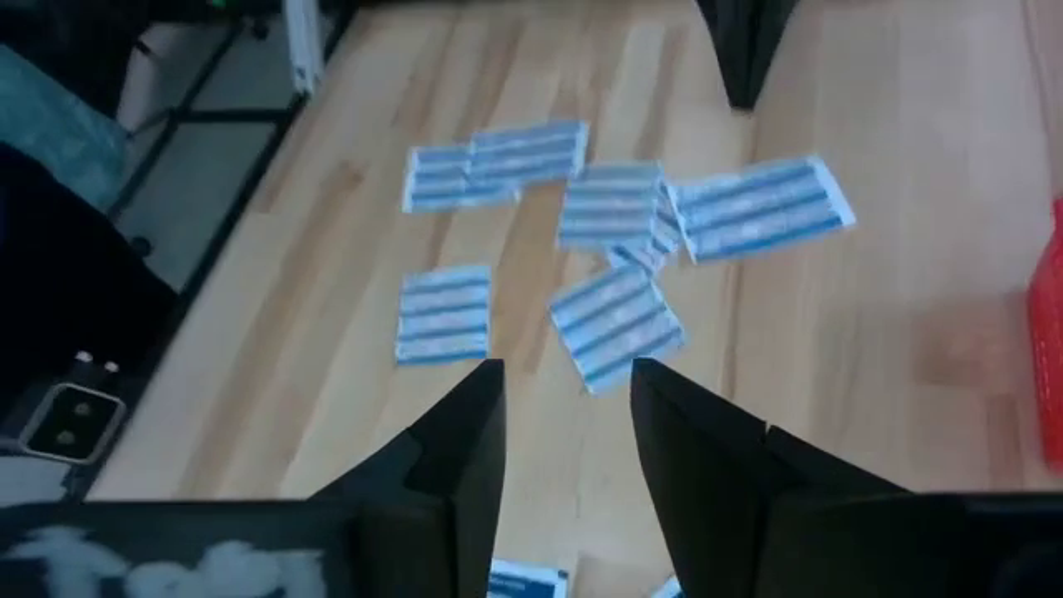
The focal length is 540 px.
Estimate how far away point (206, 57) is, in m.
2.335
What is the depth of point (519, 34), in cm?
44.7
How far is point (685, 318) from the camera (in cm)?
29.5
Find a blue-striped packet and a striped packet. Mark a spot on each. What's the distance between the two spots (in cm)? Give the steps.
Blue-striped packet: at (754, 210), depth ≈ 31.3 cm
Striped packet: at (444, 304), depth ≈ 34.2 cm
Gap in the image plane ≈ 19.2 cm
Depth gap = 34.2 - 31.3 = 2.9 cm
Straight-line distance = sqrt(gap in the image plane^2 + depth gap^2) = sqrt(19.2^2 + 2.9^2) = 19.4 cm
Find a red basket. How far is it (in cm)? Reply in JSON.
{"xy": [1047, 284], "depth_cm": 22.7}
